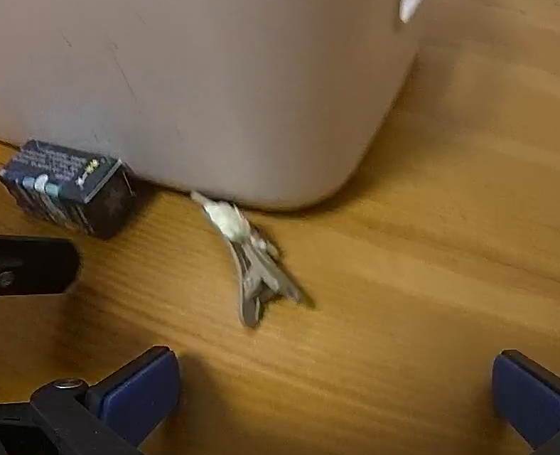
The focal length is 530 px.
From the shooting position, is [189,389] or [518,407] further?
[189,389]

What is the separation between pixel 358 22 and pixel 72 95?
10.1cm

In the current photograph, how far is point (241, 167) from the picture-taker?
0.172 m

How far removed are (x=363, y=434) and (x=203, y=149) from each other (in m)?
0.102

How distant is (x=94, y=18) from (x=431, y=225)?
0.449 ft

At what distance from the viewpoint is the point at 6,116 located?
20.3cm

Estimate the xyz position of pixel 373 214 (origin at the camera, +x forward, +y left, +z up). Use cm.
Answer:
(19.8, -3.5, 0.5)

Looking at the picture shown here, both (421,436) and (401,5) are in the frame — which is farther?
(401,5)

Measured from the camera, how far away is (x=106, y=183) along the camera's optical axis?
186 millimetres

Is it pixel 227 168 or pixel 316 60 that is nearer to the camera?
pixel 316 60

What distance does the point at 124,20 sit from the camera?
0.137 meters

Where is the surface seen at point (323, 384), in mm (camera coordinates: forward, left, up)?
(155, -13, -47)

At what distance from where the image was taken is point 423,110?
23.9cm

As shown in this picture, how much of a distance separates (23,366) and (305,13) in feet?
0.469

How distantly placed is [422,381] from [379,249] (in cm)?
5.2

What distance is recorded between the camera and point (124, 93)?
16.2 cm

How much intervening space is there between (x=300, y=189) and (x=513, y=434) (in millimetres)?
106

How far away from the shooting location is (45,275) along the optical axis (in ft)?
0.531

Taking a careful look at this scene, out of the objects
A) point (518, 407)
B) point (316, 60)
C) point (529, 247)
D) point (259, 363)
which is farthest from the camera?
point (529, 247)

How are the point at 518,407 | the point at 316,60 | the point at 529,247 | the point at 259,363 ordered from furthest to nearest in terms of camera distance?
the point at 529,247
the point at 259,363
the point at 316,60
the point at 518,407

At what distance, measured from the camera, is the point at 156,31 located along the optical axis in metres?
0.136

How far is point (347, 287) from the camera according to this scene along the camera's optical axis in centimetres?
17.7

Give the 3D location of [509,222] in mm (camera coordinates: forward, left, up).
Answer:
(192, -88, 2)
